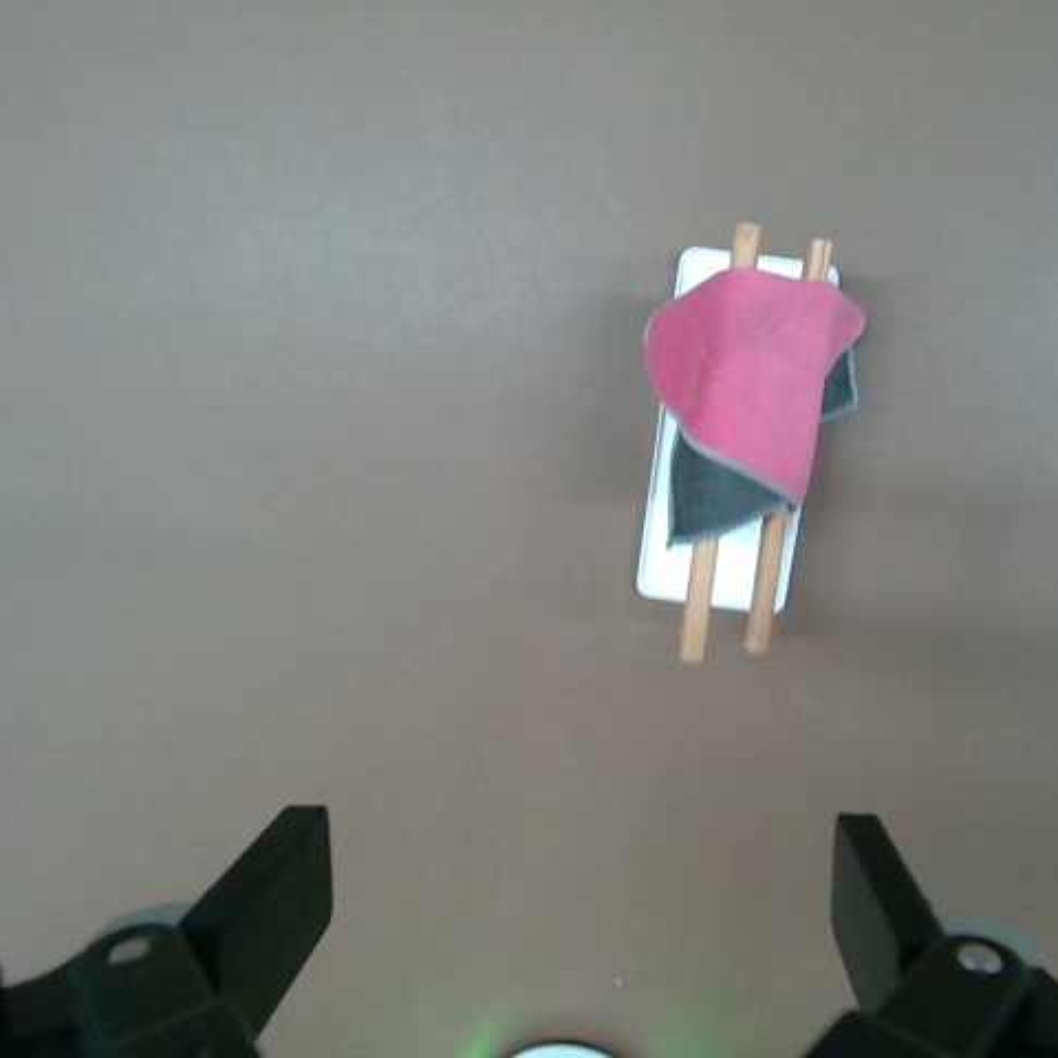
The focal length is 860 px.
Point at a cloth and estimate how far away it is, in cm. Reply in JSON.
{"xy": [750, 369], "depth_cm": 45.5}
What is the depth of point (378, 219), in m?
0.57
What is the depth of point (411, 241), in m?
0.58
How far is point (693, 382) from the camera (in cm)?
47.5
